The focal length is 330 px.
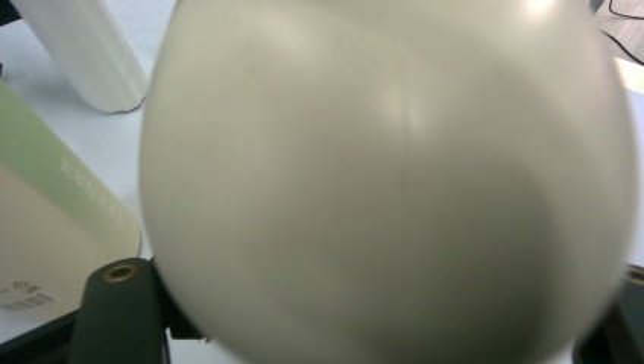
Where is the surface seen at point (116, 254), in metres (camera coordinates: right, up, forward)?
(-0.117, -0.041, 0.187)

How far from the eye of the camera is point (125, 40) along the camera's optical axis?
0.268 meters

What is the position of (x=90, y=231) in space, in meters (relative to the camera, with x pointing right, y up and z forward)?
(-0.117, -0.025, 0.166)

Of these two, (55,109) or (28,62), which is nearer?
(55,109)

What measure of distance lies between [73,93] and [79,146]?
76mm

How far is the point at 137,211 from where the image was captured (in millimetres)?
229

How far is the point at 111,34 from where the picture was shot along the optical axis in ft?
0.823

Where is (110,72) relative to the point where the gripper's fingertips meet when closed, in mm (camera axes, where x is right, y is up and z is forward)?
(-177, 94, 149)

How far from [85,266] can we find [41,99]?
0.227 m

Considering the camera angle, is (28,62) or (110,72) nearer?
(110,72)

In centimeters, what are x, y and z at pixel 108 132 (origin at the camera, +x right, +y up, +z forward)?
(-17.9, 4.1, 27.6)

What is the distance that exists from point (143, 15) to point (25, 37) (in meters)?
0.127

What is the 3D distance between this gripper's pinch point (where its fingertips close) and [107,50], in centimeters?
24.7

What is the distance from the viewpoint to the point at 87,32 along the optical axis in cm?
23.7

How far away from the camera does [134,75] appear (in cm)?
28.0

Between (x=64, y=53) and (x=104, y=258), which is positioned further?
(x=64, y=53)

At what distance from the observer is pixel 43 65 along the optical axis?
0.334 m

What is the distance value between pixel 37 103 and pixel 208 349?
11.20 inches

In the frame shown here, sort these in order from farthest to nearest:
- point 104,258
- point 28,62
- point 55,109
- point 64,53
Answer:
1. point 28,62
2. point 55,109
3. point 64,53
4. point 104,258

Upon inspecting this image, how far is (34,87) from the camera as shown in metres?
0.315

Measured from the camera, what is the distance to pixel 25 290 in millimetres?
153

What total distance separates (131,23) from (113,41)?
0.155m

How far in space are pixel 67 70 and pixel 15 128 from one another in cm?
16.0

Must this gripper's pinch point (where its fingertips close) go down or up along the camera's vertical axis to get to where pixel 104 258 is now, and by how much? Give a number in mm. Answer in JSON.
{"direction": "down", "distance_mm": 35}

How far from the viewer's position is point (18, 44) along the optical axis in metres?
0.358

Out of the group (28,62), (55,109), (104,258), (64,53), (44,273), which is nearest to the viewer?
(44,273)
